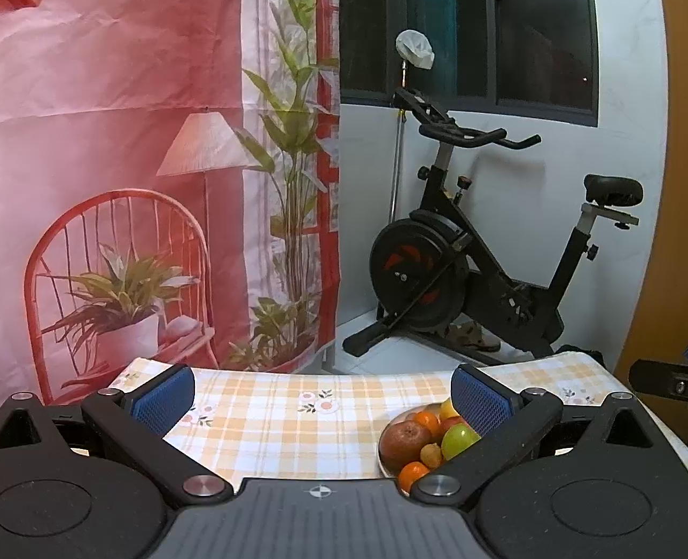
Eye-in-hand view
In terms of depth, which comes first from the camera: point (129, 63) or point (451, 348)?
point (129, 63)

Compute the depth of point (358, 250) in camera coordinates. Measure in meters. No need to be exact. Leave out the unit.
1.8

From where this photo was taken, how far away is point (376, 87) (meters)? No need to be exact. Leave out the unit.
1.8

Could you estimate how far point (261, 407) is from the camera (meters)? No need to be exact. Leave out the unit.
0.6

Check the photo: how much farther is point (586, 272) than point (296, 225) (meters)? No need to be exact. Leave out the unit.
0.3

Measure how far point (358, 250) and point (129, 63) are from each other. Measure in meters. No need to be exact. Leave out the unit.
1.3

